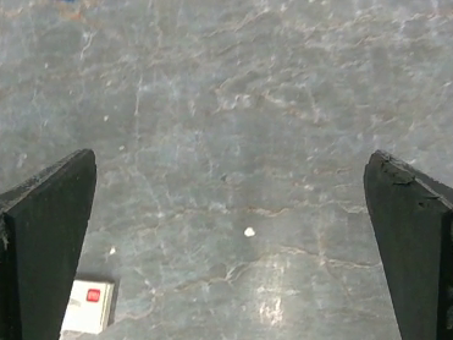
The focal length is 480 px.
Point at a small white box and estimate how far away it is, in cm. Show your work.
Location: (86, 316)
Opposite edges: (84, 331), (92, 282)
Size in the image = sqrt((92 - 84)^2 + (331 - 282)^2) = 50 px
Physical size ≈ 3.1 cm
Depth = focal length * physical size / size in the image = 480 * 3.1 / 50 = 29.8 cm
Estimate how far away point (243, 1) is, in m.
0.39
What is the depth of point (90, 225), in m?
0.34
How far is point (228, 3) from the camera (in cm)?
39.2
